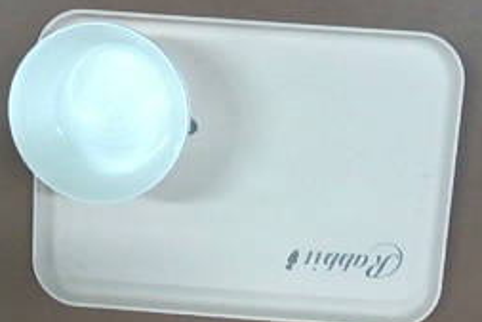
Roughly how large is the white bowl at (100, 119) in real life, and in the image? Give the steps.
True size ≈ 12.1 cm
Opposite edges: (8, 112), (189, 112)
Size in pixels = 189 - 8 = 181 px
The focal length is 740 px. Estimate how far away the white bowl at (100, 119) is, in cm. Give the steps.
Depth = focal length * true size / size in pixels = 740 * 12.1 / 181 = 49.5 cm
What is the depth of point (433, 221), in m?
0.548
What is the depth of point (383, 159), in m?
0.541
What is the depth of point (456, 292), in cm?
55.8
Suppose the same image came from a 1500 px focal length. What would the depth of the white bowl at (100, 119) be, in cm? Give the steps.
Depth = focal length * true size / size in pixels = 1500 * 12.1 / 181 = 100.3 cm
